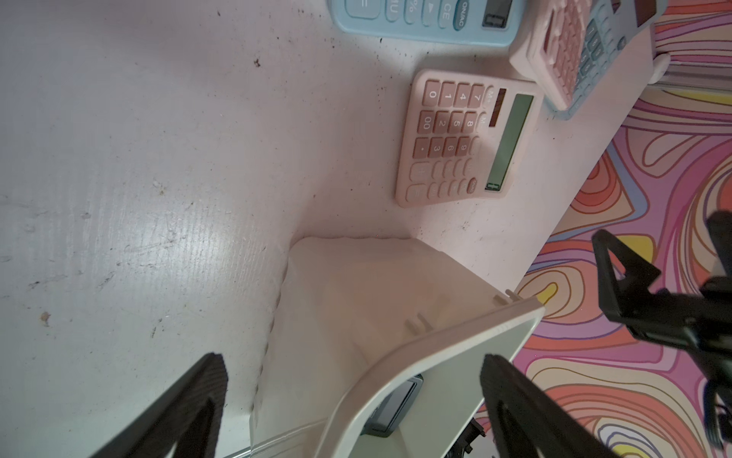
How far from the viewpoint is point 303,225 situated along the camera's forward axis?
0.221m

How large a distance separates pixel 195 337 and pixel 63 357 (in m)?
0.074

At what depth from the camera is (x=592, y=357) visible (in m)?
0.590

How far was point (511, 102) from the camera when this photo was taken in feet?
0.829

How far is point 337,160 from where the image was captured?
21.1cm

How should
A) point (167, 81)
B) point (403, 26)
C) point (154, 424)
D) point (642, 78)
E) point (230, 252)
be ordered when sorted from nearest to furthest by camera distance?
1. point (154, 424)
2. point (167, 81)
3. point (403, 26)
4. point (230, 252)
5. point (642, 78)

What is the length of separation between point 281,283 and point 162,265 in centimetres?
9.0

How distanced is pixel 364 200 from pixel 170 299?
17.1 centimetres

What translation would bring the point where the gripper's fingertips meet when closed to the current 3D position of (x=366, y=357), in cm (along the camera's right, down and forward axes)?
(0.0, 1.6, 4.3)

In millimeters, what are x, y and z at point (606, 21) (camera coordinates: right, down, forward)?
(270, -216, 289)

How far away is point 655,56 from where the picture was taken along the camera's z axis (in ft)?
1.642

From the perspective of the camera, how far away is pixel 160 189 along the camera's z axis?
15.5 centimetres

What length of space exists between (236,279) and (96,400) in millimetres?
130

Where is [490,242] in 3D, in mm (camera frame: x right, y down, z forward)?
(214, 28, 445)

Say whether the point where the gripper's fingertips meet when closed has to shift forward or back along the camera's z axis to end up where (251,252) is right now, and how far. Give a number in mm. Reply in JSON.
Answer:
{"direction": "forward", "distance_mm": 111}

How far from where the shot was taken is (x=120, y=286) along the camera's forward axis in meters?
0.167

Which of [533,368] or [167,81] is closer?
[167,81]

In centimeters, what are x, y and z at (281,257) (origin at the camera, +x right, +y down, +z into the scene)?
(-7.5, 2.7, 22.4)

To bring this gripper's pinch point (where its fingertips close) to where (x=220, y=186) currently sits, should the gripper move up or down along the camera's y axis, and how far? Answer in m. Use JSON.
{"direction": "up", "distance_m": 0.075}

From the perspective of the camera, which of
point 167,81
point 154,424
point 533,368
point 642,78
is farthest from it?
point 533,368

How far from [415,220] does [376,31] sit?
0.611 ft

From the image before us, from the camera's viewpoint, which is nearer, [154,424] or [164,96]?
[154,424]

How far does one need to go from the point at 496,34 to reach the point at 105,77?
0.821 ft

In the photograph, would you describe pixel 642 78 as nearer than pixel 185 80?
No

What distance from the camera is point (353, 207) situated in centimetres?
24.3

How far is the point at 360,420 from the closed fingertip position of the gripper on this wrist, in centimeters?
4.8

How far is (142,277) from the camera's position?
0.564 ft
